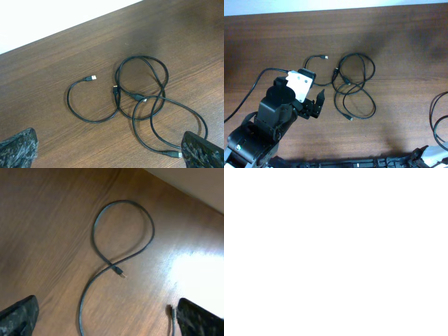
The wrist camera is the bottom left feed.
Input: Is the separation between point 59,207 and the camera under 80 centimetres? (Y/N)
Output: Y
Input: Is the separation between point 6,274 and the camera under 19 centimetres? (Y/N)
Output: N
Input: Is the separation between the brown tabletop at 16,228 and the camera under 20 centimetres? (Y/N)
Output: N
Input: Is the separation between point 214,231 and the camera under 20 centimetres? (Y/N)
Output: N
